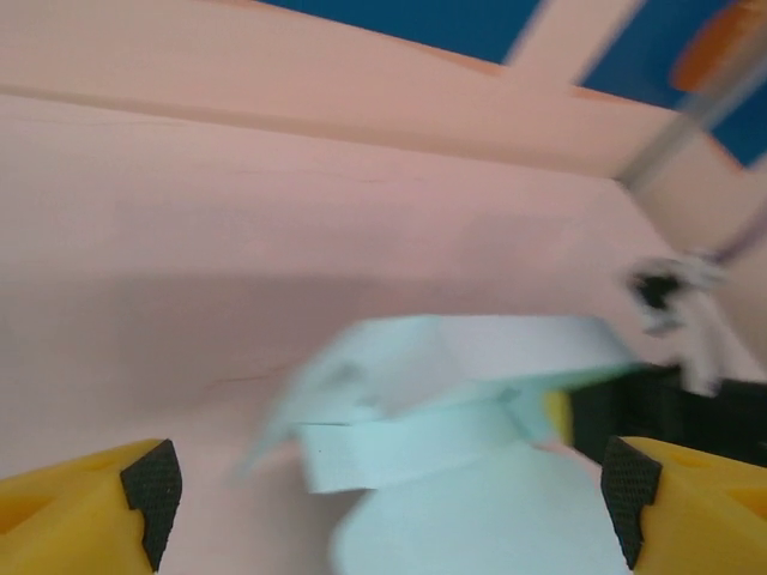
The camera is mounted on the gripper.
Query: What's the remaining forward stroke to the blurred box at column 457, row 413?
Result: 7.6 inches
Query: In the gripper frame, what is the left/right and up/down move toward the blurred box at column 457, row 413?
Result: 1.9 inches right, 6.0 inches down
